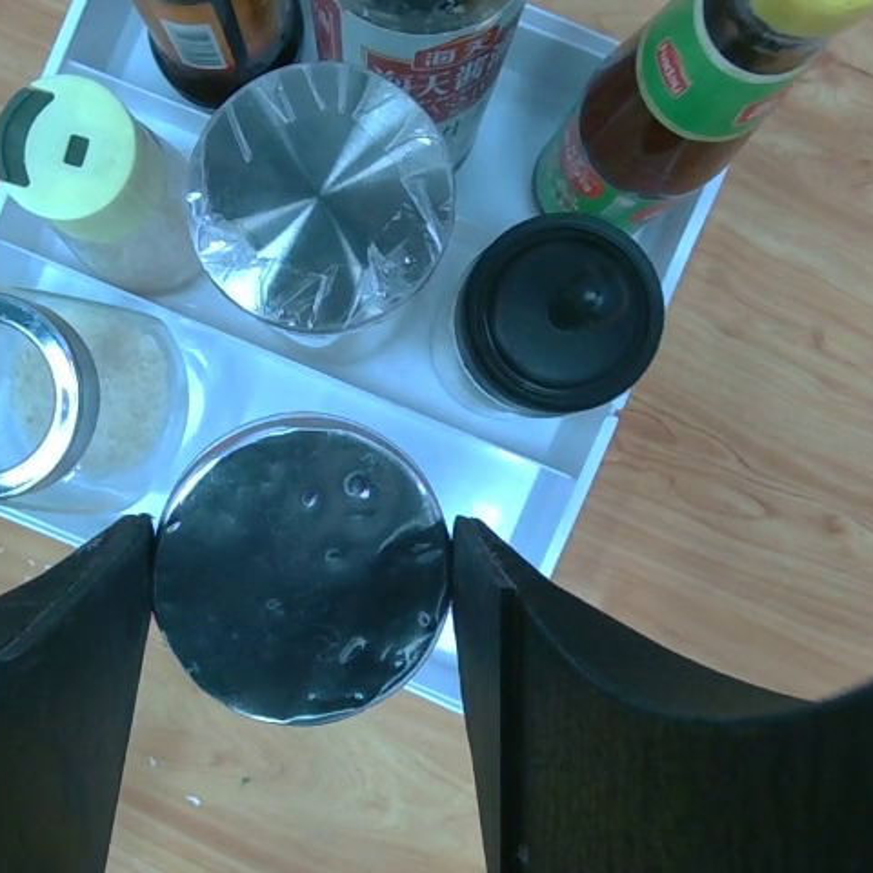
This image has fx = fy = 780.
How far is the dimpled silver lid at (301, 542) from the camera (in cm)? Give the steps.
True size ≈ 5.6 cm
Endpoints: (301, 413), (301, 724)
Apparent size = 724 − 413 = 311 px
Distance from the camera = focal length × true size ÷ apparent size = 780 × 5.6 ÷ 311 = 14.0 cm
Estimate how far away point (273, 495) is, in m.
0.140
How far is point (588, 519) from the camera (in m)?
0.352
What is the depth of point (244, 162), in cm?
19.7
